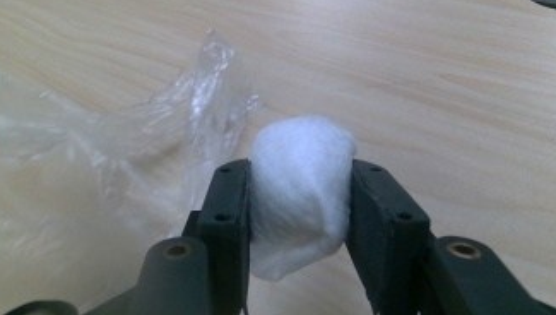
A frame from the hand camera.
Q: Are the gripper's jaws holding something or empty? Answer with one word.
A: Holding
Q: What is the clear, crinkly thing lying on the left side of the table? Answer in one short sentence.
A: It looks like a clear plastic bag.
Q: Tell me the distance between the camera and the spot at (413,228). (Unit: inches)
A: The camera is separated from the spot at (413,228) by 2.9 inches.
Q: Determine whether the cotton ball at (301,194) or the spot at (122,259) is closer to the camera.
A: Between the cotton ball at (301,194) and the spot at (122,259), the one more in the foreground is the cotton ball at (301,194).
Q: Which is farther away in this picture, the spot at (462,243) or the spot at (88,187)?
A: Comparing the spot at (88,187) and the spot at (462,243), the more distant object is the spot at (88,187).
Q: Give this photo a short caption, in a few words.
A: Gripper at work over a table
